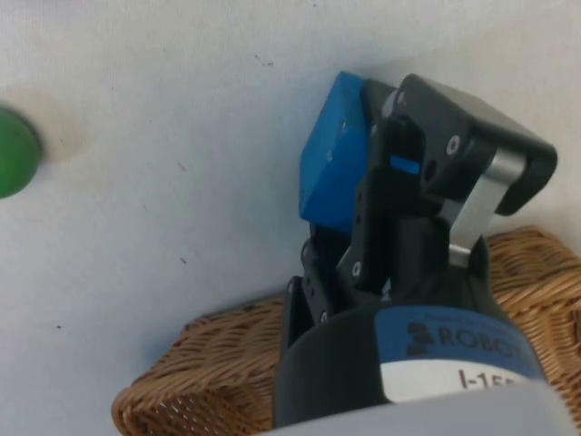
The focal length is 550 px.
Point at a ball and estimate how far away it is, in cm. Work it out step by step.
Pixel: (14, 153)
Opposite edges: (22, 114), (22, 189)
Apparent size = 189 - 114 = 75 px
Actual size ~ 3.7 cm
Depth = focal length * actual size / apparent size = 550 * 3.7 / 75 = 27.1 cm
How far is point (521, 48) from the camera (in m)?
0.238
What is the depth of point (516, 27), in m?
0.232
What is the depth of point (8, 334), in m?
0.384
